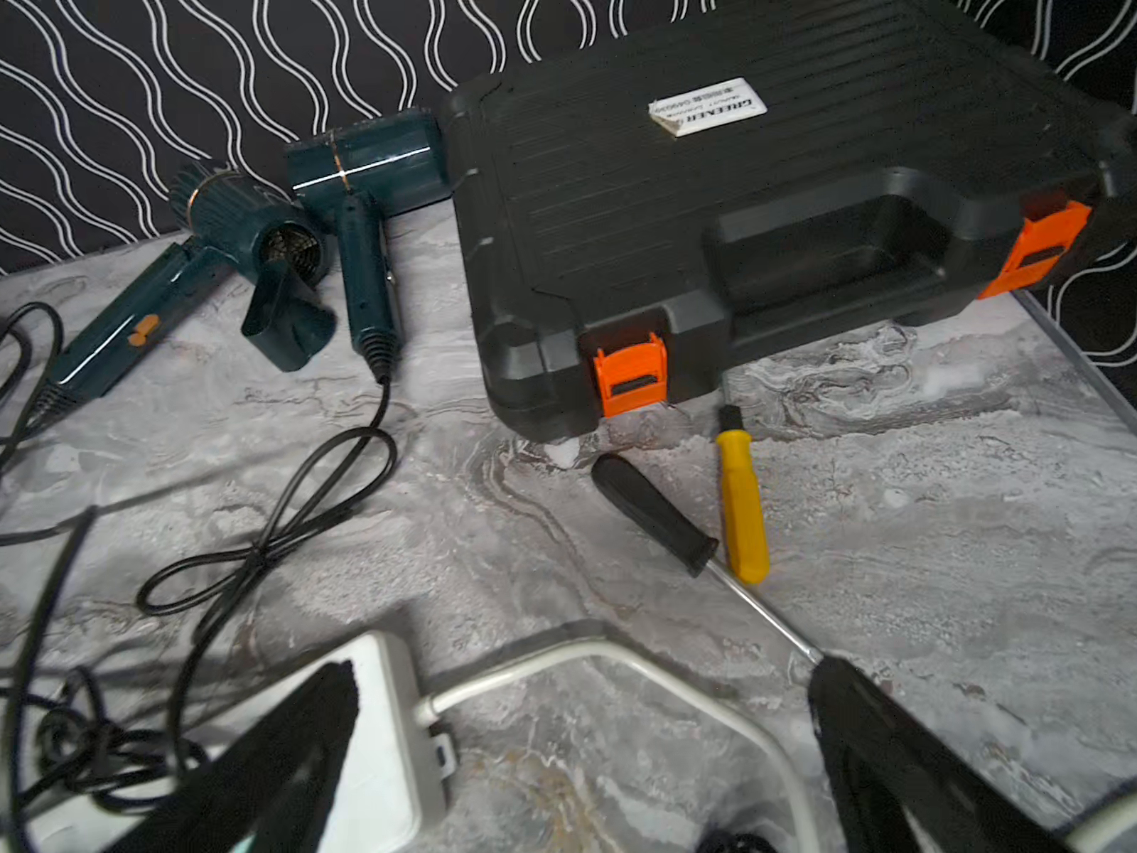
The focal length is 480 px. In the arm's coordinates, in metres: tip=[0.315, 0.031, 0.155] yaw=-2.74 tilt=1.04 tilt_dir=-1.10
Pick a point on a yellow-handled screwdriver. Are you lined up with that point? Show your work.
Yellow-handled screwdriver: pixel (739, 508)
Going straight down, the gripper lands at: (628, 720)
Gap right in the image ≈ 0.059 m
Gap up in the image ≈ 0.085 m
Image right, in the arm's axes = (cos(yaw), sin(yaw)) = (cos(-2.74), sin(-2.74)) = (-0.920, -0.391)
Image up, in the arm's axes = (-sin(yaw), cos(yaw)) = (0.391, -0.920)
Move = gap right × image right + gap up × image up = 0.059 × (-0.920, -0.391) + 0.085 × (0.391, -0.920) = (-0.021, -0.101) m
Target = tip + move = (0.315, 0.031) + (-0.021, -0.101) = (0.294, -0.070) m
Length of the move = √((-0.021)² + (-0.101)²) = 0.103 m
Lined up (within 0.02 m)? 0.103 ≥ 0.02, so no
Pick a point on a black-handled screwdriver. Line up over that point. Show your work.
Black-handled screwdriver: pixel (655, 512)
Going straight down, the gripper lands at: (628, 720)
Gap right in the image ≈ 0.017 m
Gap up in the image ≈ 0.084 m
Image right, in the arm's axes = (cos(yaw), sin(yaw)) = (cos(-2.74), sin(-2.74)) = (-0.920, -0.391)
Image up, in the arm's axes = (-sin(yaw), cos(yaw)) = (0.391, -0.920)
Move = gap right × image right + gap up × image up = 0.017 × (-0.920, -0.391) + 0.084 × (0.391, -0.920) = (0.017, -0.084) m
Target = tip + move = (0.315, 0.031) + (0.017, -0.084) = (0.332, -0.053) m
Length of the move = √(0.017² + (-0.084)²) = 0.086 m
Lined up before the move (within 0.02 m)? 0.086 ≥ 0.02, so no
